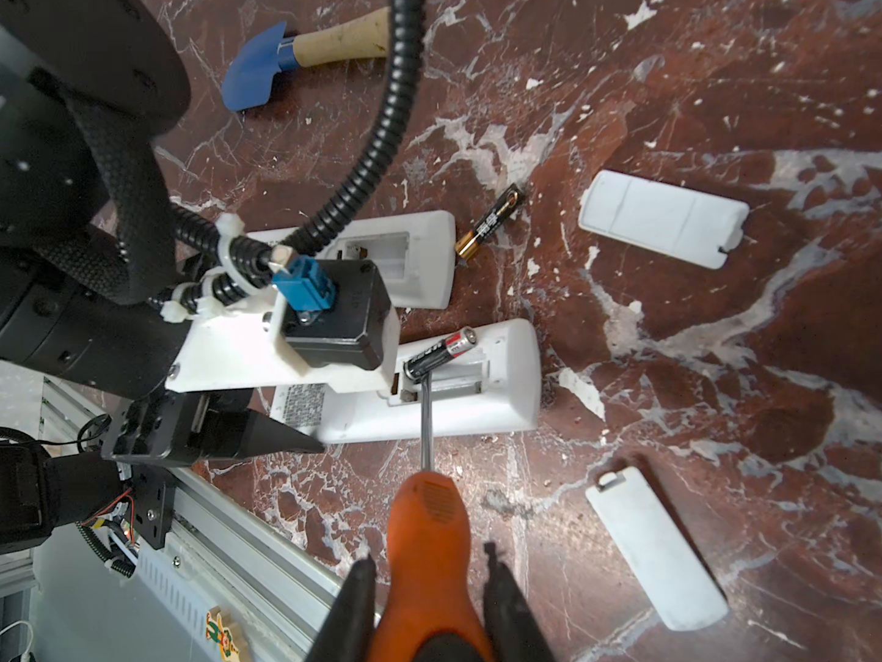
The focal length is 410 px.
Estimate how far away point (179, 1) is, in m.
0.418
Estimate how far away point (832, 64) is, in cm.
14.8
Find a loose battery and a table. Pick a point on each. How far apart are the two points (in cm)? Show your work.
Loose battery: pixel (490, 224), depth ≈ 21.2 cm
Table: pixel (805, 354), depth ≈ 15.0 cm
Gap across the image ≈ 12.1 cm
Depth gap = 21.2 - 15.0 = 6.2 cm
Total distance = √(gap across the image² + depth gap²) = √(12.1² + 6.2²) = 13.6 cm
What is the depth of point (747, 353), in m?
0.160
